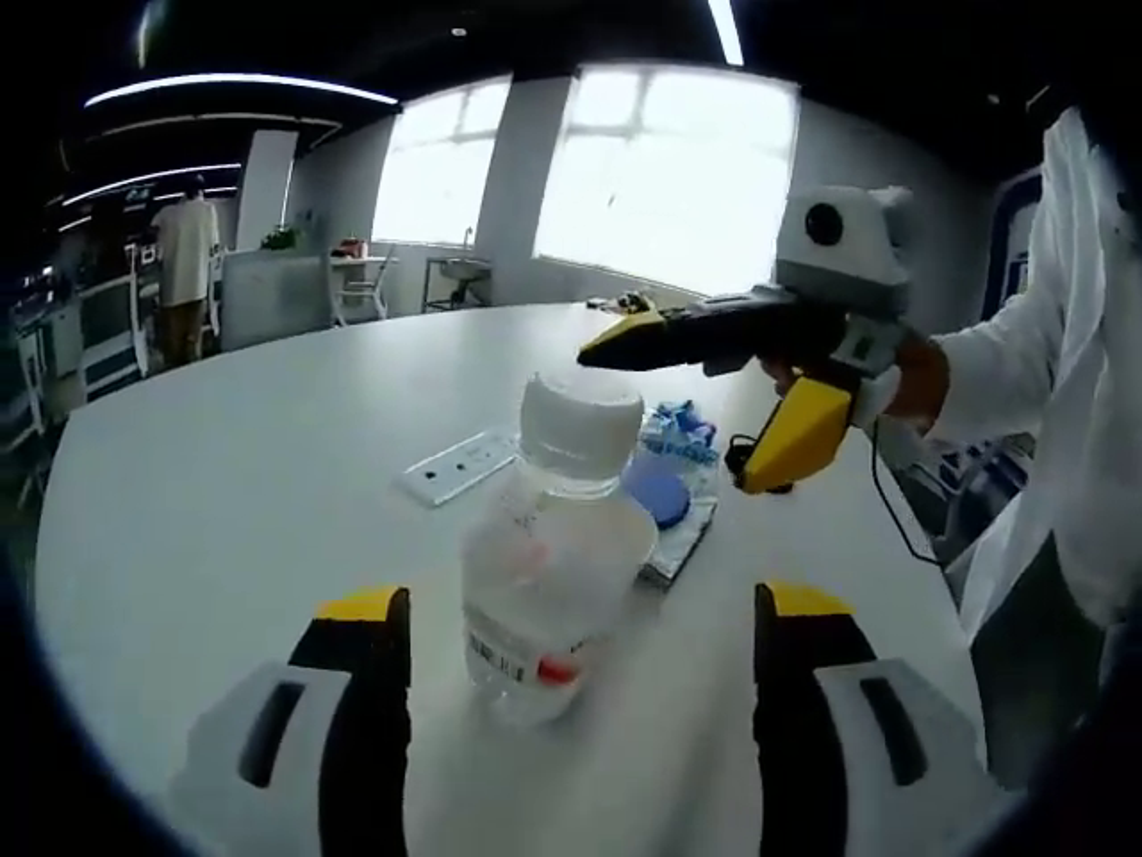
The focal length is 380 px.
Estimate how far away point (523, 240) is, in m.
2.721
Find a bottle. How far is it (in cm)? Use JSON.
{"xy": [557, 549], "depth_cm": 9.6}
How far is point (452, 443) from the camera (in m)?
0.385
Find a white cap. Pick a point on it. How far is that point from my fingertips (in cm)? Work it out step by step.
Where the fingertips would meet: at (574, 569), depth ≈ 12.4 cm
White cap: at (580, 415), depth ≈ 8.9 cm
Forward = object depth − fingertip depth = 8.9 − 12.4 = -3.5 cm
Right of the fingertips ≈ 0.2 cm
Down from the fingertips ≈ -5.3 cm
Distance = √(forward² + right² + down²) = √((-3.5)² + 0.2² + (-5.3)²) = 6.4 cm
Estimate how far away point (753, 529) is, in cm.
34.8
